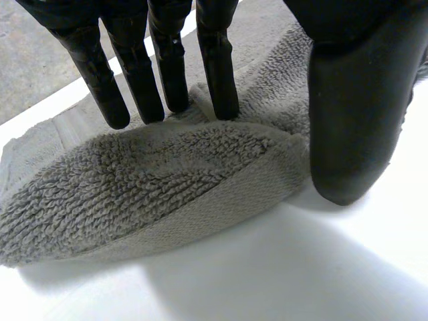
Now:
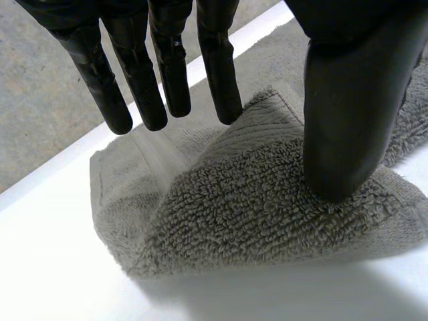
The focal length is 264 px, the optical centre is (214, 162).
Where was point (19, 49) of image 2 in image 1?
out of view
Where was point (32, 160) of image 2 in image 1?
out of view
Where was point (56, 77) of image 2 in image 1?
out of view
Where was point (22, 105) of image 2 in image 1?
out of view
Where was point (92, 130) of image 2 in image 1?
[18, 116]
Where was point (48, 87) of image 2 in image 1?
out of view
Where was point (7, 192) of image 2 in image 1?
out of view
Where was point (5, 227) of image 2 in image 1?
out of view
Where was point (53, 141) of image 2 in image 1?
out of view
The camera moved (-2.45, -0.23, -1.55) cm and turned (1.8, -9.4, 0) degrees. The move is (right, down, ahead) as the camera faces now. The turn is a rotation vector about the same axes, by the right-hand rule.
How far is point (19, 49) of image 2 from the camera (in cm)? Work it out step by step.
In image 1: out of view, so can't triangulate
Estimated depth: about 49.8 cm
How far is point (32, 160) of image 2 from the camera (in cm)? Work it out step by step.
In image 1: out of view, so can't triangulate
Estimated depth: about 56.3 cm
